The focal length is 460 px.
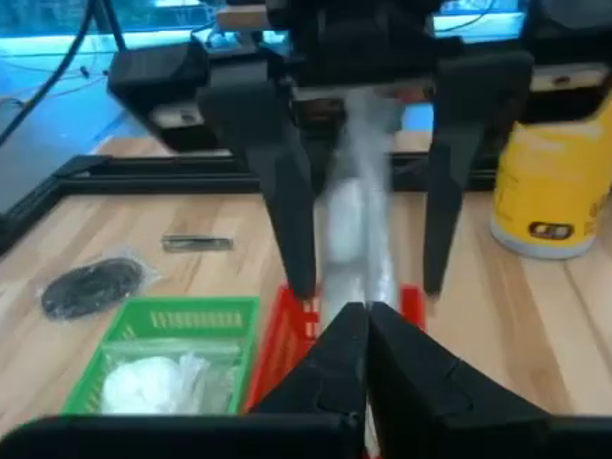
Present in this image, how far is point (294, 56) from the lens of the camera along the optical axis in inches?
6.56

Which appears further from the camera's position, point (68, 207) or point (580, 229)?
point (68, 207)

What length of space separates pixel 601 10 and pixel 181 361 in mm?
298

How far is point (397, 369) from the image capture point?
7.4cm

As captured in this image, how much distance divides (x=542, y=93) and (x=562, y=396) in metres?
0.251

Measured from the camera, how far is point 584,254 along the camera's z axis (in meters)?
0.442

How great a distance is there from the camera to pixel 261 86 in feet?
0.498

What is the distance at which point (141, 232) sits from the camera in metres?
0.558

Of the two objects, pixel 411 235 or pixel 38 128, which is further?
pixel 38 128

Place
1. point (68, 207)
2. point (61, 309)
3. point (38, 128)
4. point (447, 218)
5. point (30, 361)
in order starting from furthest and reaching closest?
point (38, 128)
point (68, 207)
point (61, 309)
point (30, 361)
point (447, 218)

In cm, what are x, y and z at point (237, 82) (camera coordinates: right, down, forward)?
(-2.3, -4.9, 15.5)

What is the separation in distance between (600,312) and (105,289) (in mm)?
467

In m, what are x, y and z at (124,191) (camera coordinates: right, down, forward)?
(-0.249, -0.052, 0.640)

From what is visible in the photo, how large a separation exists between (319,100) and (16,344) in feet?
1.315

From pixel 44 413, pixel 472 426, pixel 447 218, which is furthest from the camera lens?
pixel 44 413

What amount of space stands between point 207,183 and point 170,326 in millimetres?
280

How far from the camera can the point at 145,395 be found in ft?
0.984

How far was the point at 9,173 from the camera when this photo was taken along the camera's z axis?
2.737 m

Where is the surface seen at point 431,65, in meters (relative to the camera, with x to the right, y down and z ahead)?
(0.044, -0.058, 0.159)

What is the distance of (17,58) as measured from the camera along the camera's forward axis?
4.512 m

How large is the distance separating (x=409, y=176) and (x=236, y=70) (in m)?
0.437

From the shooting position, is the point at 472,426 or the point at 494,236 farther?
the point at 494,236

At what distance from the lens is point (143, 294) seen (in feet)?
1.522
